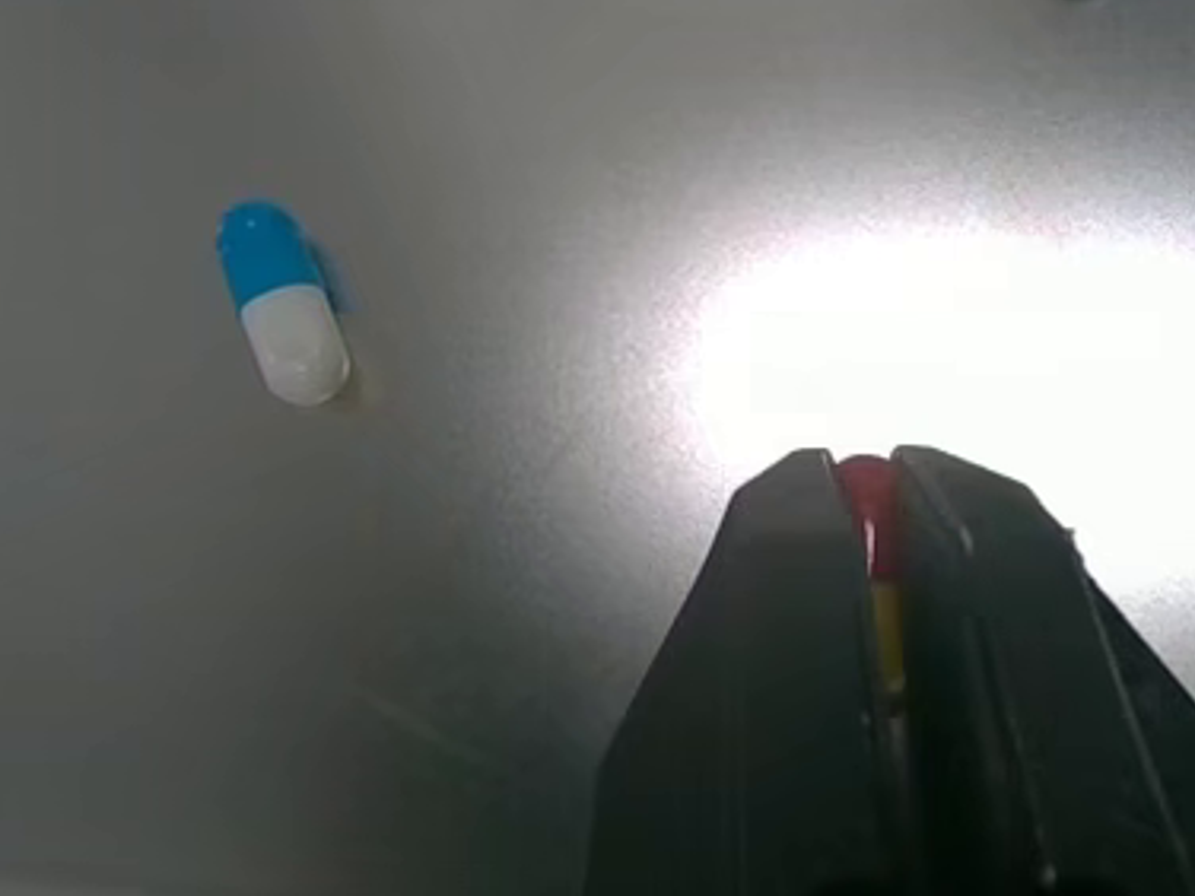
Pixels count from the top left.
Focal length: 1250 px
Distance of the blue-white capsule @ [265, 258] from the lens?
~110 mm
